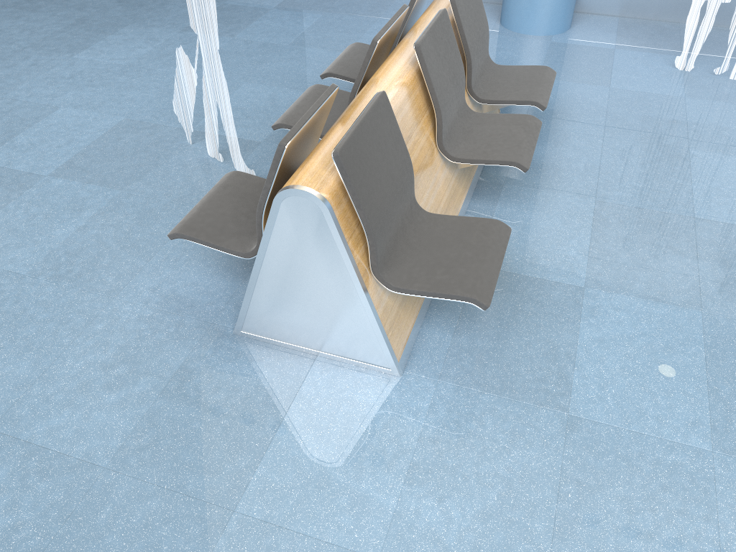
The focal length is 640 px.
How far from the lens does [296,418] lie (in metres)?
2.34

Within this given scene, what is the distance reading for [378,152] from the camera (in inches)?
89.5

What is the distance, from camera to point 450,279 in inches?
90.9

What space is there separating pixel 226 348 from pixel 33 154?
2111mm

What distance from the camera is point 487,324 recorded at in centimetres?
270

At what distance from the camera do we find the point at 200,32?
3.17 metres

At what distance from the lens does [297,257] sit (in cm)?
226

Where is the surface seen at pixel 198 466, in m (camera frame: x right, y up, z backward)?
(-0.58, -0.65, -2.19)

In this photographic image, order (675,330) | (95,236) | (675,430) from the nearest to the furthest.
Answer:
(675,430) < (675,330) < (95,236)

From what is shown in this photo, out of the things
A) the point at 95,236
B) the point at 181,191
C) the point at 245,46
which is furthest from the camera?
the point at 245,46

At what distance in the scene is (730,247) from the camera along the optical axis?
3.09 meters

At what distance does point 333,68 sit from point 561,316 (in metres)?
1.98

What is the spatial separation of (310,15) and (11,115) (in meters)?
2.62

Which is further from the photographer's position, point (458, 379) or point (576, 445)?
point (458, 379)

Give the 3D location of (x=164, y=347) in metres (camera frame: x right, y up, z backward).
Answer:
(-0.83, -0.29, -2.60)

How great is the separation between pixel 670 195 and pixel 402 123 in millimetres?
1690

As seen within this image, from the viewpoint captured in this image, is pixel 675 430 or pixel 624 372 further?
pixel 624 372

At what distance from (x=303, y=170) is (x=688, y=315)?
1.78 metres

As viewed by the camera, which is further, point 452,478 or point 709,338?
point 709,338

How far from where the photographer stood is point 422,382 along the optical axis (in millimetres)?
2461

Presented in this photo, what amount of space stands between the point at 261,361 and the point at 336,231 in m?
0.73

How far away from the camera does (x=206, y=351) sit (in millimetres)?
2587

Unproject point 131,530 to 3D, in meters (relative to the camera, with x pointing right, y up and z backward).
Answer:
(-0.75, -0.80, -2.01)
